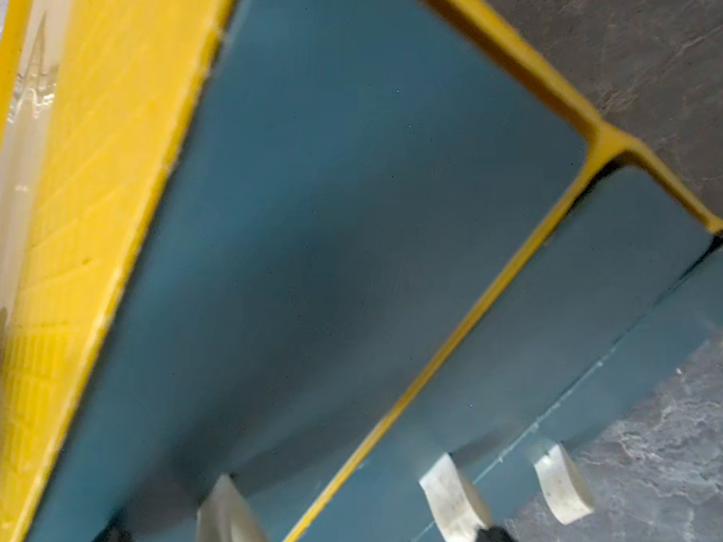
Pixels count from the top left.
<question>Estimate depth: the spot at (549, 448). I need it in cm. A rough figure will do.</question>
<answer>19</answer>
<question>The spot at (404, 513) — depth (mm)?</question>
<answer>165</answer>
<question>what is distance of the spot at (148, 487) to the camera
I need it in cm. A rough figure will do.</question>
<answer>8</answer>
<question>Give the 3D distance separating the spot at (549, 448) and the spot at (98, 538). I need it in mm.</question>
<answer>161</answer>
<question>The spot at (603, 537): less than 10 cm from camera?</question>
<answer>No</answer>
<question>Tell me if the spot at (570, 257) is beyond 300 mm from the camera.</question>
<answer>No</answer>
